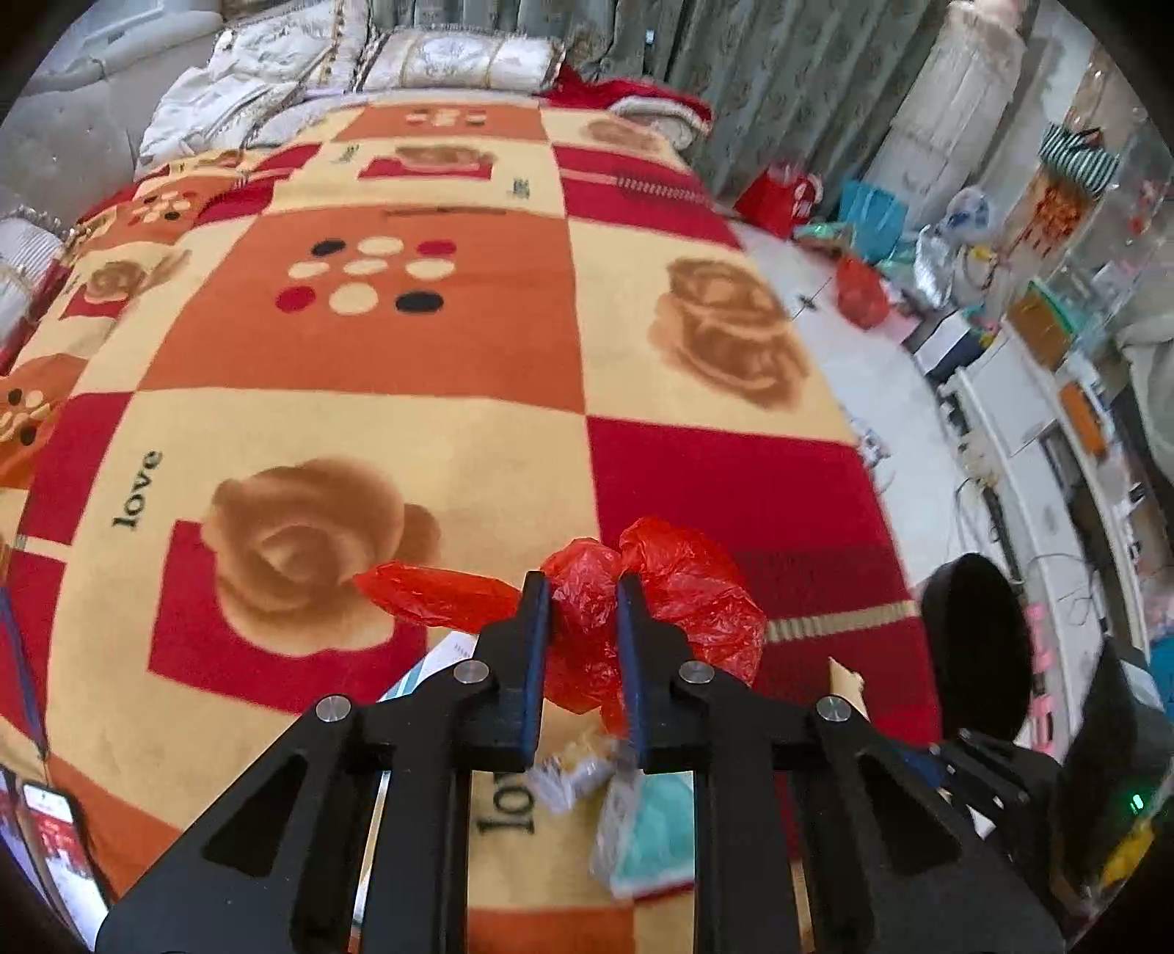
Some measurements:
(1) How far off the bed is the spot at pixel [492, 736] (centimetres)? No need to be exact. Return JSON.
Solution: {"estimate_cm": 12}
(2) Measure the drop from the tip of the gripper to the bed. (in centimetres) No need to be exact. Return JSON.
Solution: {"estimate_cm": 8}
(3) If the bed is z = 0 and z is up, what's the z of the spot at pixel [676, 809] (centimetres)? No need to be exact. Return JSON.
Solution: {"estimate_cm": 4}
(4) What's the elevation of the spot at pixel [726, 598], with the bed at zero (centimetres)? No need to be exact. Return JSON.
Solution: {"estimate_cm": 9}
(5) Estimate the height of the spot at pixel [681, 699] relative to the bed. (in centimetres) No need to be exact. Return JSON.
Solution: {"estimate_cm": 12}
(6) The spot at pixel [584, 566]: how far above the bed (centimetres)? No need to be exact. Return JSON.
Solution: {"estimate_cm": 8}
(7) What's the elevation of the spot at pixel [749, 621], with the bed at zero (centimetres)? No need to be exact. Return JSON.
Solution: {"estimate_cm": 9}
